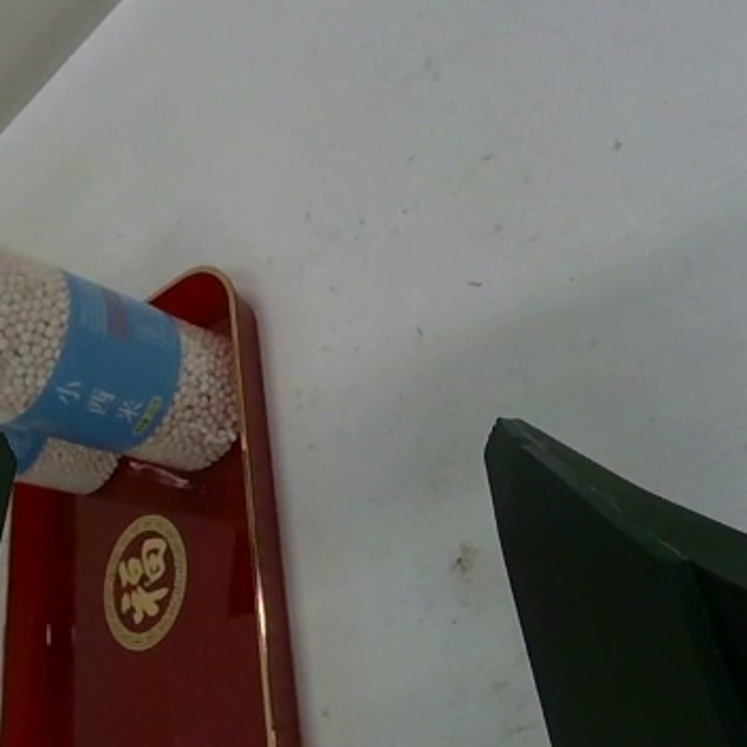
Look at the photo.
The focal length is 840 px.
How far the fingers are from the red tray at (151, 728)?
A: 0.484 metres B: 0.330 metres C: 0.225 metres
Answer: C: 0.225 metres
